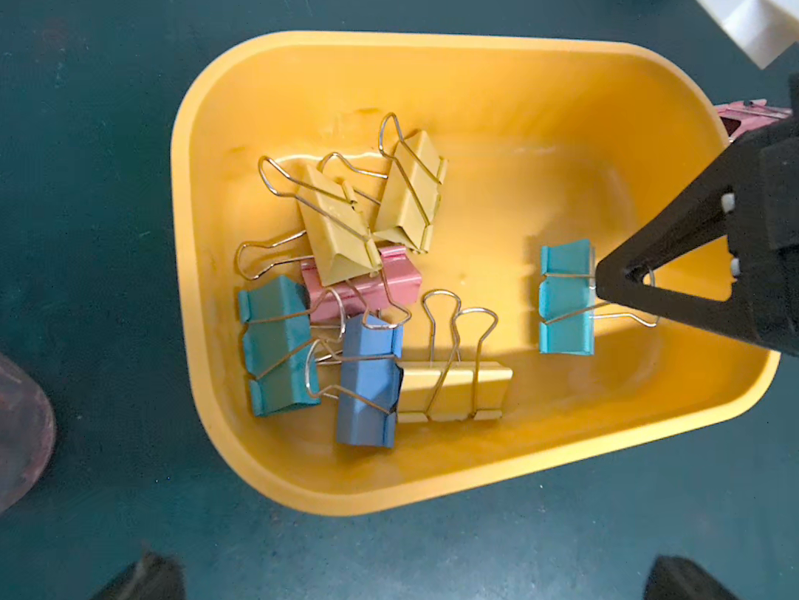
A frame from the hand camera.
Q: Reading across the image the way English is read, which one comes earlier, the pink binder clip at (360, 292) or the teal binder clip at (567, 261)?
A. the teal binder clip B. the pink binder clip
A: B
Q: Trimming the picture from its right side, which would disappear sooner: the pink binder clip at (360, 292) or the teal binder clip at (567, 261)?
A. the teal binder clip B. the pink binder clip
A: A
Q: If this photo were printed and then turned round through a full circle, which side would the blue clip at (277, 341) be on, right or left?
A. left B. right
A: A
